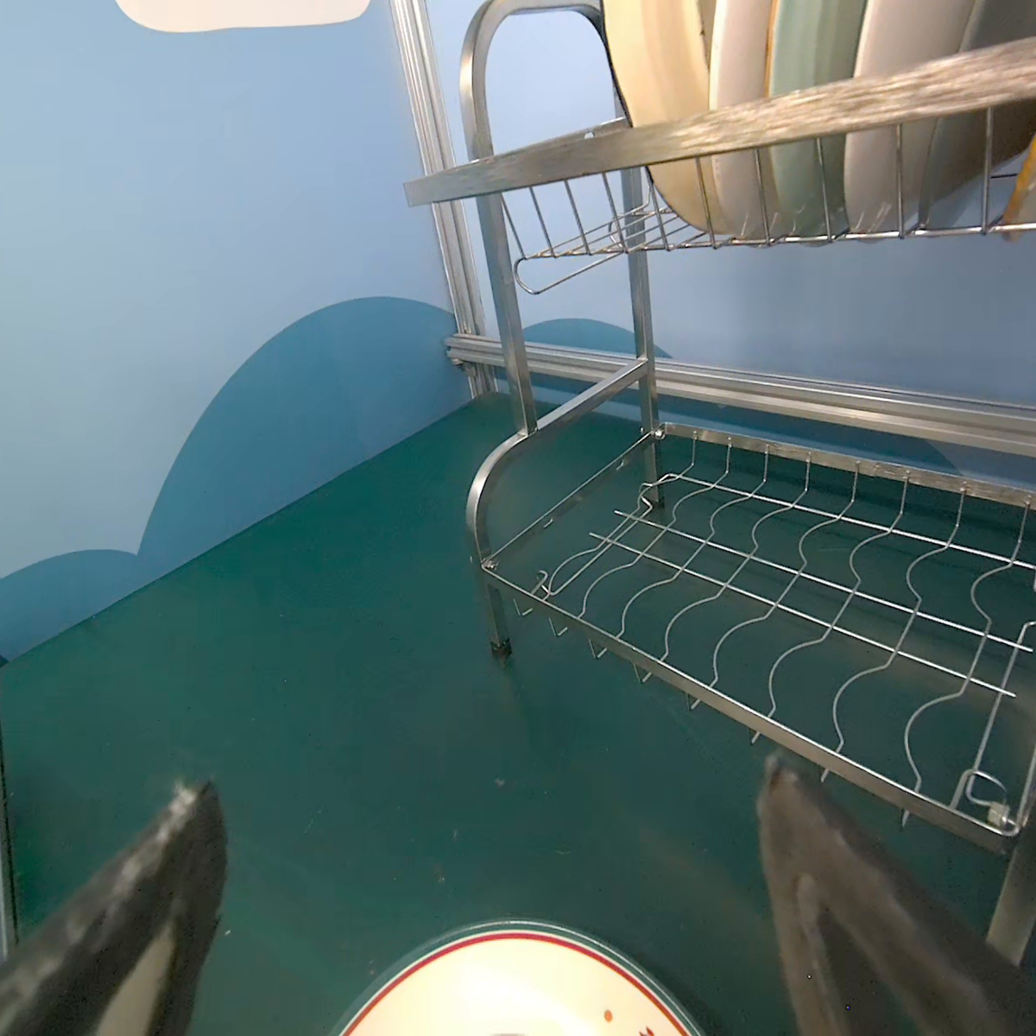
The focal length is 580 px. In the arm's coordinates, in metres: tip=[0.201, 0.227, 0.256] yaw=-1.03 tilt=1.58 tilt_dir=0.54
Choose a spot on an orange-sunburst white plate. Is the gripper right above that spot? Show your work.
Orange-sunburst white plate: pixel (510, 976)
Spot straight below the gripper: below the picture
Error right in the picture ≈ -0.029 m
Error up in the picture ≈ 0.095 m
Picture right, in the arm's axes = (cos(yaw), sin(yaw)) = (cos(-1.03), sin(-1.03)) = (0.515, -0.857)
Picture up, in the arm's axes = (-sin(yaw), cos(yaw)) = (0.857, 0.515)
Move = error right × picture right + error up × picture up = -0.029 × (0.515, -0.857) + 0.095 × (0.857, 0.515) = (0.066, 0.074) m
New position = tip + move = (0.201, 0.227) + (0.066, 0.074) = (0.267, 0.301) m
Distance to move = √(0.066² + 0.074²) = 0.099 m
Lined up (within 0.02 m)? 0.099 ≥ 0.02, so no
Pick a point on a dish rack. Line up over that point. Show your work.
Dish rack: pixel (896, 613)
Spot straight below the gripper: below the picture
Error right in the picture ≈ 0.265 m
Error up in the picture ≈ 0.277 m
Picture right, in the arm's axes = (cos(yaw), sin(yaw)) = (cos(-1.03), sin(-1.03)) = (0.515, -0.857)
Picture up, in the arm's axes = (-sin(yaw), cos(yaw)) = (0.857, 0.515)
Move = error right × picture right + error up × picture up = 0.265 × (0.515, -0.857) + 0.277 × (0.857, 0.515) = (0.374, -0.084) m
New position = tip + move = (0.201, 0.227) + (0.374, -0.084) = (0.575, 0.143) m
Distance to move = √(0.374² + (-0.084)²) = 0.383 m
Lined up already (within 0.02 m)? 0.383 ≥ 0.02, so no
